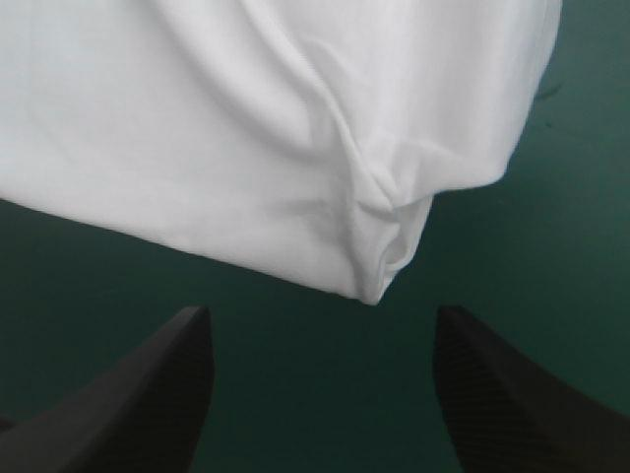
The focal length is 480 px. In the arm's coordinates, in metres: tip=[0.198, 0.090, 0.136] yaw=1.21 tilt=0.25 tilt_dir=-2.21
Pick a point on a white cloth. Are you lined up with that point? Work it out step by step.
White cloth: at (279, 138)
Going straight down, the gripper lands at: (353, 262)
Error right in the image ~ -0.029 m
Error up in the image ~ 0.043 m
Image right, in the arm's axes = (cos(yaw), sin(yaw)) = (cos(1.21), sin(1.21)) = (0.353, 0.936)
Image up, in the arm's axes = (-sin(yaw), cos(yaw)) = (-0.936, 0.353)
Move = error right * image right + error up * image up = -0.029 * (0.353, 0.936) + 0.043 * (-0.936, 0.353) = (-0.050, -0.012) m
Goal = tip + move = (0.198, 0.090) + (-0.050, -0.012) = (0.148, 0.078) m
Distance to move = sqrt((-0.050)**2 + (-0.012)**2) = 0.051 m
Lined up (within 0.02 m)? 0.051 >= 0.02, so no
